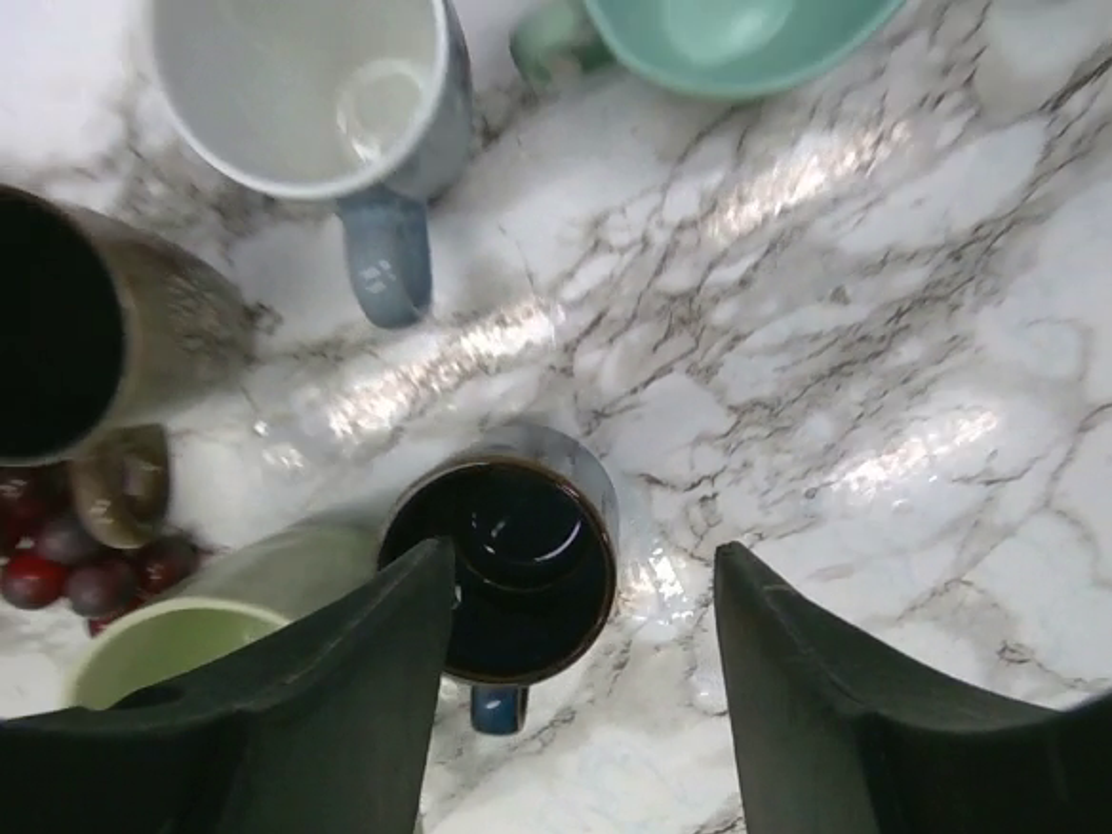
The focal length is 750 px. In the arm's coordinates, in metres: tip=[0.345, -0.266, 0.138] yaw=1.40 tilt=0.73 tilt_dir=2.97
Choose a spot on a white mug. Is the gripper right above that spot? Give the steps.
White mug: at (305, 77)
Where the gripper would land: (590, 515)
Gap right in the picture ≈ -0.084 m
Gap up in the picture ≈ 0.122 m
Picture right, in the arm's axes = (cos(yaw), sin(yaw)) = (cos(1.40), sin(1.40)) = (0.170, 0.985)
Picture up, in the arm's axes = (-sin(yaw), cos(yaw)) = (-0.985, 0.170)
Move = gap right × picture right + gap up × picture up = -0.084 × (0.170, 0.985) + 0.122 × (-0.985, 0.170) = (-0.134, -0.062) m
Goal = tip + move = (0.345, -0.266) + (-0.134, -0.062) = (0.211, -0.328) m
Distance to move = √((-0.134)² + (-0.062)²) = 0.148 m
Lined up (within 0.02 m)? 0.148 ≥ 0.02, so no
